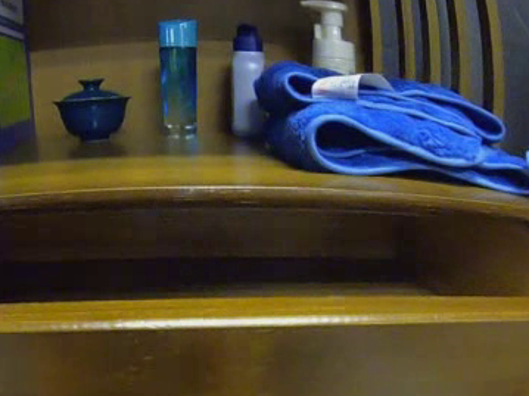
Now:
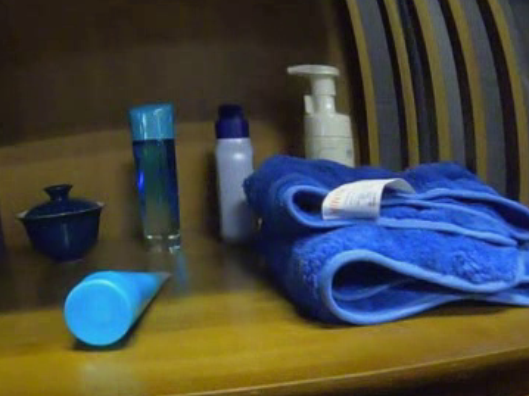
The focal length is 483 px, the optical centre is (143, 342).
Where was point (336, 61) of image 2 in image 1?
[348, 0]
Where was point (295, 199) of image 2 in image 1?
[290, 81]
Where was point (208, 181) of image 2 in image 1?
[224, 87]
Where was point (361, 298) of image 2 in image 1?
[342, 156]
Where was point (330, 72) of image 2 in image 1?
[339, 7]
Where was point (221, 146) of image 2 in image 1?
[237, 57]
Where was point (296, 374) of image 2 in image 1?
[284, 186]
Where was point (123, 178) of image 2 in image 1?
[149, 80]
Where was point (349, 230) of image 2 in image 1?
[332, 103]
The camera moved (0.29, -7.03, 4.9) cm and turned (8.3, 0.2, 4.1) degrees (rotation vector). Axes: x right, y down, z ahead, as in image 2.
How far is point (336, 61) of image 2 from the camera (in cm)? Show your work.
Match in image 1: (348, 0)
Lens distortion: too large to triangulate
Estimated depth ≈ 40.2 cm
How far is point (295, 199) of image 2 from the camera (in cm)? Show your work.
Match in image 1: (290, 81)
Lens distortion: too large to triangulate
Estimated depth ≈ 22.0 cm
